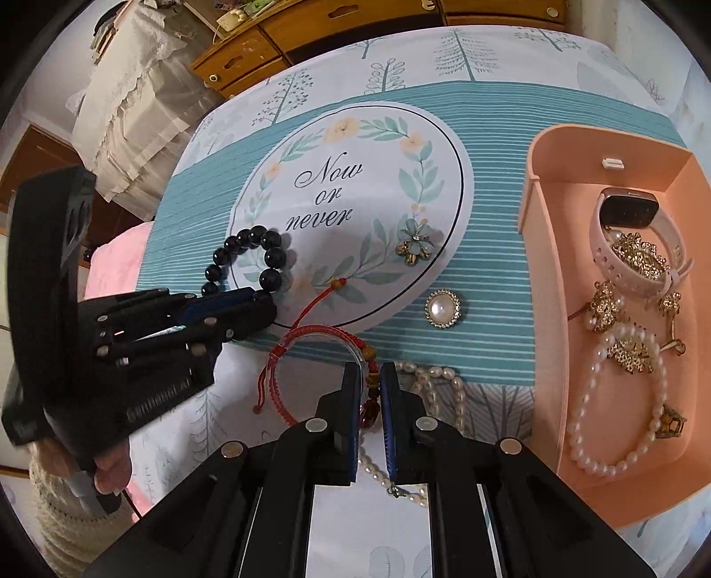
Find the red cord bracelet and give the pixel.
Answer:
[284,355]

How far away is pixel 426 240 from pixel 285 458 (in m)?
0.120

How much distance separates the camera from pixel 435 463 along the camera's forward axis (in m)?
0.063

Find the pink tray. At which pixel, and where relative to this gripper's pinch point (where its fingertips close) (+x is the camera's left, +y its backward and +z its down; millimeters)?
(546, 311), offset (-71, 36, -35)

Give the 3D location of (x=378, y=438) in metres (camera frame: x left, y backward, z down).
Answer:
(-0.006, -0.135, 0.071)

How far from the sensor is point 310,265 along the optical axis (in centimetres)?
17.4

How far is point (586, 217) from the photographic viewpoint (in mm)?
111

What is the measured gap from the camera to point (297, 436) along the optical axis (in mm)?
72

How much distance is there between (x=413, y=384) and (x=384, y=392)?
39 millimetres

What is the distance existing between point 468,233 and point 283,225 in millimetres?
132

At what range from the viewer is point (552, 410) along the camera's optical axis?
7.9 cm

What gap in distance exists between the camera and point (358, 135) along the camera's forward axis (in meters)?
0.185

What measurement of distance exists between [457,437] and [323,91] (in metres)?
0.318

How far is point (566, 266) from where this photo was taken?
11.2 cm

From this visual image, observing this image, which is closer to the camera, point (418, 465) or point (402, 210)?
point (418, 465)

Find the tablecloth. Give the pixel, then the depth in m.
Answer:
(489,133), 0.145 m

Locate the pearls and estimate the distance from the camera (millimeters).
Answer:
(449, 373), 125 millimeters

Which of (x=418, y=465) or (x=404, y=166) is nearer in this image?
(x=418, y=465)

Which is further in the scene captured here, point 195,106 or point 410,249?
point 195,106

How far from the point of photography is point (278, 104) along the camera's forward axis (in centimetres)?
24.9

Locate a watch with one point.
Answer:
(631,213)

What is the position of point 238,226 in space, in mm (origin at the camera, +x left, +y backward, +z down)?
(114, -215, -71)
